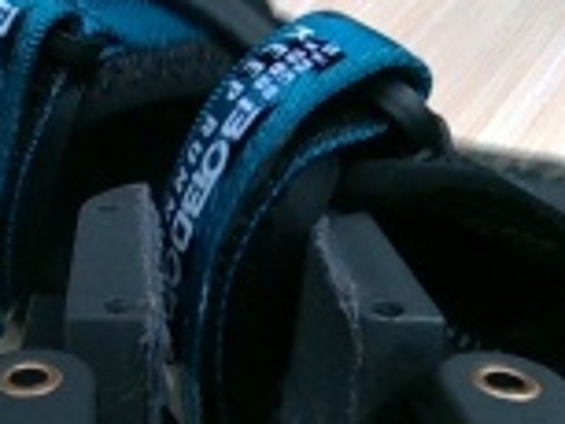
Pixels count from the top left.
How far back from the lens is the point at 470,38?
31.2 centimetres
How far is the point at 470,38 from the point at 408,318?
25.3 centimetres
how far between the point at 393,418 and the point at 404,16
25.6 centimetres
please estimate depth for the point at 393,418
7.9 centimetres
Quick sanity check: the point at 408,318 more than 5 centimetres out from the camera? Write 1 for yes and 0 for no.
1
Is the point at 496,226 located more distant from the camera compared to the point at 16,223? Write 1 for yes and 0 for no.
0
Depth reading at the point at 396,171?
10.2 centimetres
